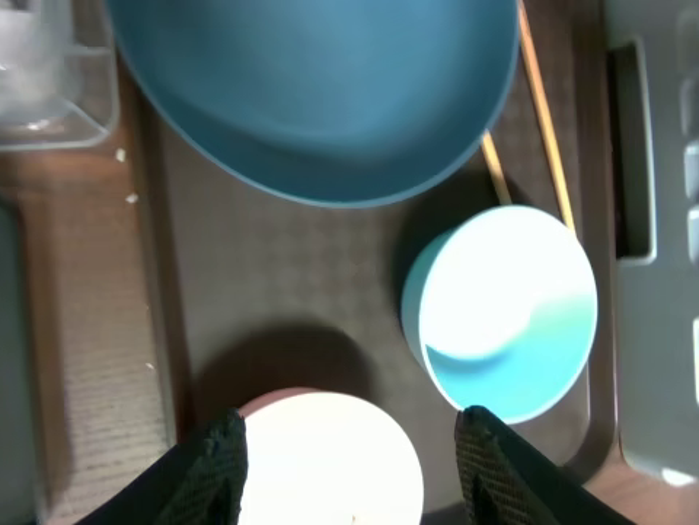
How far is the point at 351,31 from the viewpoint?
0.266m

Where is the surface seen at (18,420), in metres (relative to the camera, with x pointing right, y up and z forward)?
(-0.156, -0.074, 0.220)

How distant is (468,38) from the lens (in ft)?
0.854

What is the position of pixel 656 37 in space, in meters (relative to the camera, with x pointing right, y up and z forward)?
(0.192, 0.141, 0.295)

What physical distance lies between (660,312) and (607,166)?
104mm

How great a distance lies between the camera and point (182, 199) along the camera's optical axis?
0.241 metres

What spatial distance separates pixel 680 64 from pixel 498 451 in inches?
12.37

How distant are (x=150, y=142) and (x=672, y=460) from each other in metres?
0.386

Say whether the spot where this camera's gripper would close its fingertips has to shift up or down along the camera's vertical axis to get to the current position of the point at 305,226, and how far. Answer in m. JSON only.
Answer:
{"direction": "up", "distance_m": 0.054}

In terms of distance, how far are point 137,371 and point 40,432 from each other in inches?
2.00

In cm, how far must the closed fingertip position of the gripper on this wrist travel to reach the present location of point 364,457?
18.7

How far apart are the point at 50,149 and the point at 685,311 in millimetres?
375

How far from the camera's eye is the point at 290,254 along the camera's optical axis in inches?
10.34

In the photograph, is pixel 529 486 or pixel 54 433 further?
pixel 54 433

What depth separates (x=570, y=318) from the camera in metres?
0.285

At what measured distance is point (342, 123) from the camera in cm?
26.7

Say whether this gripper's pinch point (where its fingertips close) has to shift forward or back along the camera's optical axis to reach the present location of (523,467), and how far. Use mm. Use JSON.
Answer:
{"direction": "back", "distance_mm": 28}

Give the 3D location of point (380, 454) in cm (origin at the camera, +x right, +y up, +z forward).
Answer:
(1.7, -10.4, 25.7)

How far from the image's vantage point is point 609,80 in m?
0.326

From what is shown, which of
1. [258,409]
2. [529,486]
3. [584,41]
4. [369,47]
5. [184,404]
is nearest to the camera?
[529,486]

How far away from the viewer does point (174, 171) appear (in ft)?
0.784

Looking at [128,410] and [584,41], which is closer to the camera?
[128,410]

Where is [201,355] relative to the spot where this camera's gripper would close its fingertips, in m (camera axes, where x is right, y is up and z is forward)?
(-0.076, -0.015, 0.153)

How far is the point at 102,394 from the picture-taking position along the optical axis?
233 millimetres

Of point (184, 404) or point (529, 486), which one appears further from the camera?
point (184, 404)

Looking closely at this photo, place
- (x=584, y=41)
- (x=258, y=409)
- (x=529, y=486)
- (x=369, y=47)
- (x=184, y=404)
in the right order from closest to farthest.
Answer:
1. (x=529, y=486)
2. (x=258, y=409)
3. (x=184, y=404)
4. (x=369, y=47)
5. (x=584, y=41)

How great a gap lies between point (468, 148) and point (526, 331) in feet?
0.431
